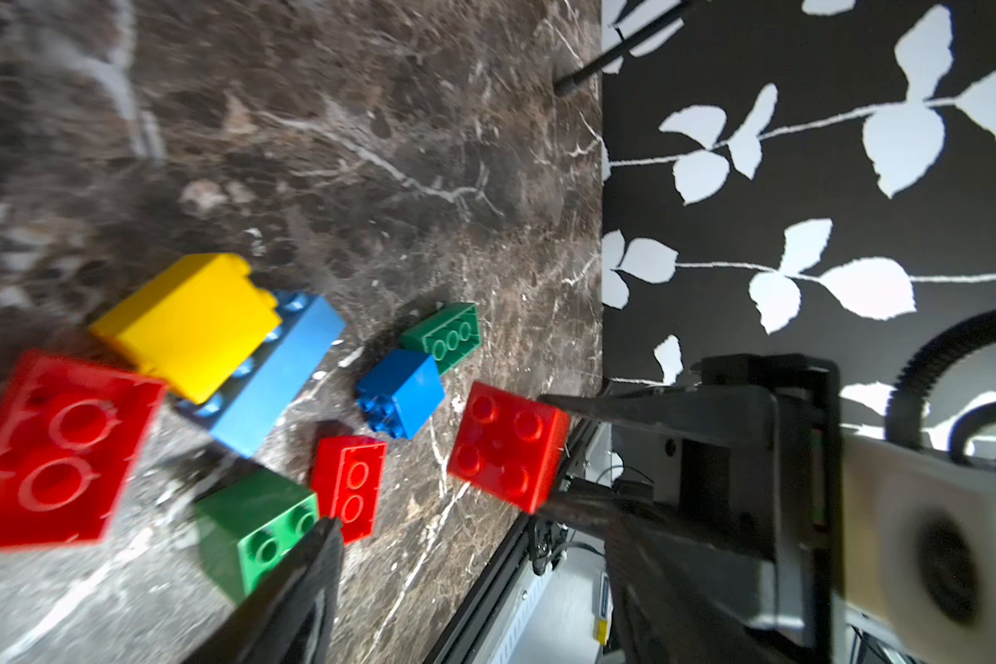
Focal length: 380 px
Would the small square green plastic brick at pixel (256,518) be in the half of this photo touching the neighbouring image if the neighbour went on the right? Answer: No.
If pixel size alone were used to judge real size, would that method underestimate or overestimate the yellow brick at pixel (196,319) relative to the blue brick at pixel (402,392)? Answer: Overestimate.
Which side edge of the frame is the small square green plastic brick at pixel (256,518) closest to: right or left? Answer: Left.
Imagine wiping the image blank with a sideways stroke beginning at the right border. Does the yellow brick at pixel (196,319) vanish ahead of the centre point? Answer: No.
If the blue brick at pixel (402,392) were knocked directly away from the yellow brick at pixel (196,319), would it slide toward the right or left edge of the picture? Answer: Right.
Would the blue brick at pixel (402,392) need a longer hook than the yellow brick at pixel (196,319) to pull it in to the camera? Answer: Yes.
